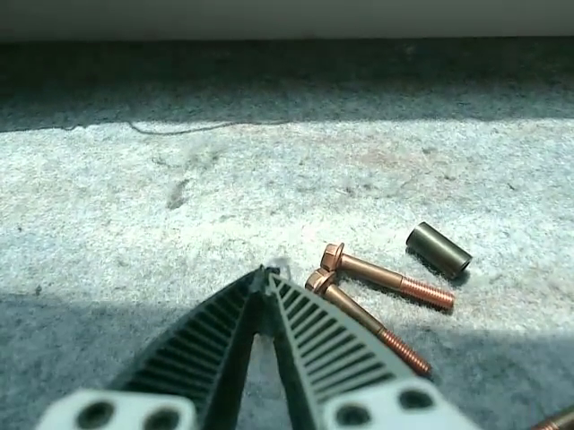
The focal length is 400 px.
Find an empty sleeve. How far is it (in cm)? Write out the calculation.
Location: (440, 250)
Endpoints: (428, 263), (447, 238)
Size in the image = sqrt((447 - 428)^2 + (263 - 238)^2) = 31 px
True size ≈ 1.8 cm
Distance from the camera = focal length * true size / size in the image = 400 * 1.8 / 31 = 23.2 cm
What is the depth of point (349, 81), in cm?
36.7
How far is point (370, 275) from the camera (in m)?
0.227
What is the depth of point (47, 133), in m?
0.324
